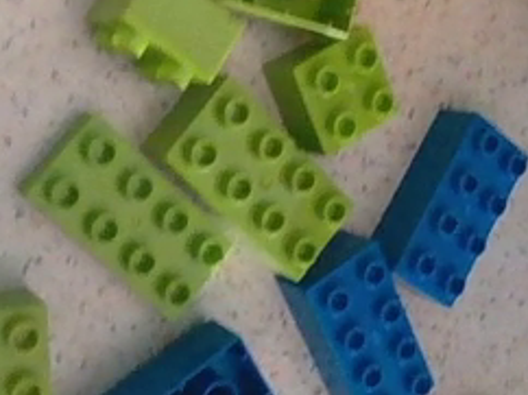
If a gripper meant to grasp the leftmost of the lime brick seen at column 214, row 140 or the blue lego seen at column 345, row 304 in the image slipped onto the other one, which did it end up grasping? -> The blue lego
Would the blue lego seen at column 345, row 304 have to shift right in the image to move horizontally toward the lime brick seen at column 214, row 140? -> No
